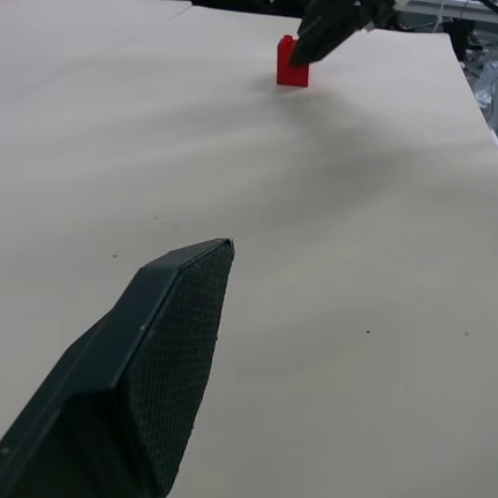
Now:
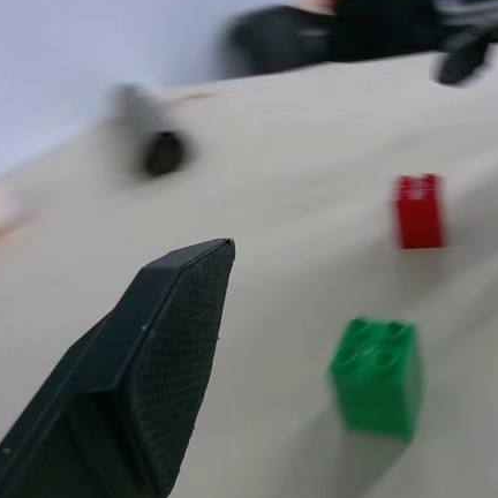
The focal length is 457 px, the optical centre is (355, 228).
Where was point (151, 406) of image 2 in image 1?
on the gripper
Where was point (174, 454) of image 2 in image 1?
on the gripper
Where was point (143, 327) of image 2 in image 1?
on the gripper
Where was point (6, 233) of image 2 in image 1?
out of view
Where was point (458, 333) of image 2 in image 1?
hidden
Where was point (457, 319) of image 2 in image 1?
hidden
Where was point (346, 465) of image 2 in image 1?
out of view
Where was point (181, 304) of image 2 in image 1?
on the gripper
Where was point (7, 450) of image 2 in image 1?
on the gripper
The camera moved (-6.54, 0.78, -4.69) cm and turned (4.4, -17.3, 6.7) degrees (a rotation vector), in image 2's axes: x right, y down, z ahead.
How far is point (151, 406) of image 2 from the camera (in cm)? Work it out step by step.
In image 1: it moves with the camera, so can't triangulate
Estimated depth ≈ 6.3 cm
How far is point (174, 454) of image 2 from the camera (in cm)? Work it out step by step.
In image 1: it moves with the camera, so can't triangulate
Estimated depth ≈ 7.0 cm
